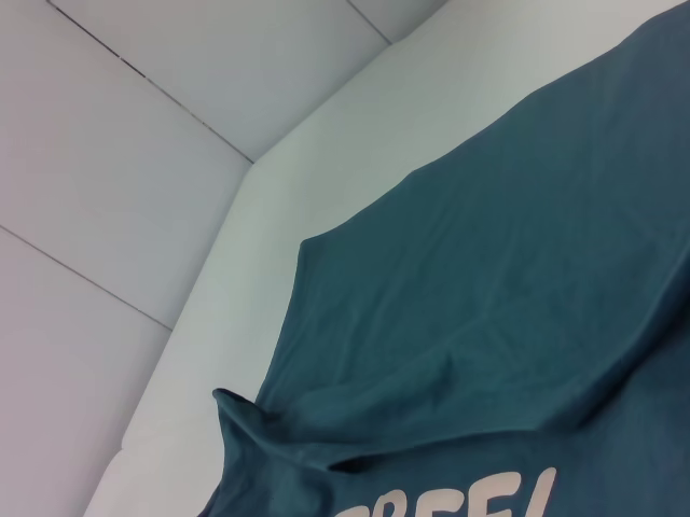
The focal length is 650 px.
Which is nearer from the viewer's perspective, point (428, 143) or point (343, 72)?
point (428, 143)

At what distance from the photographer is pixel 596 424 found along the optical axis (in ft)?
1.075

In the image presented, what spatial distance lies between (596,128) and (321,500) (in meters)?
0.331

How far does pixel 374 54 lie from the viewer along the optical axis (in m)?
1.039

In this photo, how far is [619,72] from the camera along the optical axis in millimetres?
495

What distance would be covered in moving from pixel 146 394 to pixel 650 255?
760 mm

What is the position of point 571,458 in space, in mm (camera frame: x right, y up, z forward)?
(110, -99, 328)

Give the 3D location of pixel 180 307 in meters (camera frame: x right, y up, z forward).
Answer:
(-0.281, -0.077, 1.074)

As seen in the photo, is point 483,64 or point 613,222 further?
point 483,64

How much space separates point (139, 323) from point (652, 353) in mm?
840

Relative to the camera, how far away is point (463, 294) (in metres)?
0.482

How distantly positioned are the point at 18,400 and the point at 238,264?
1.105 feet

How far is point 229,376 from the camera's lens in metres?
0.738

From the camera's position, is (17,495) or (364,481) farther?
(17,495)

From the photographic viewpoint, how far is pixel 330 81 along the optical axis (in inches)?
43.31

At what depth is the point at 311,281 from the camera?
713mm

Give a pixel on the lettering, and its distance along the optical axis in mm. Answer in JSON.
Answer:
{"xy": [484, 501], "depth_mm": 354}

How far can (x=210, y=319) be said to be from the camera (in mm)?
916
